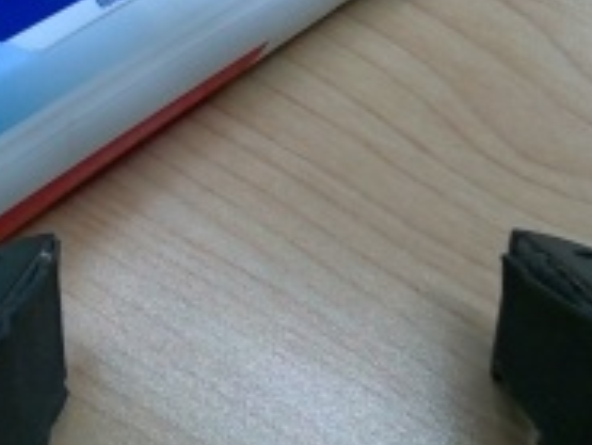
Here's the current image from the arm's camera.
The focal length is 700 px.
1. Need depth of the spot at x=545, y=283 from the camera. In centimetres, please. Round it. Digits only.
8
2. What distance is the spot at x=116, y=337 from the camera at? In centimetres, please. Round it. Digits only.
11
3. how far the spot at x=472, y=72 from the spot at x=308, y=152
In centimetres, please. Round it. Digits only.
4
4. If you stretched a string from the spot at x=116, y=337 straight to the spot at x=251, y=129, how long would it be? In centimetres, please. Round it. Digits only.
5
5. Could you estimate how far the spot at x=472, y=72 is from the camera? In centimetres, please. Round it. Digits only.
14
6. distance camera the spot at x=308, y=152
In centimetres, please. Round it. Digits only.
13
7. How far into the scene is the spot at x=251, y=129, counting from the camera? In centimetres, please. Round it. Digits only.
13
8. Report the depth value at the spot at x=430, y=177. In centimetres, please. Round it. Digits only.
13
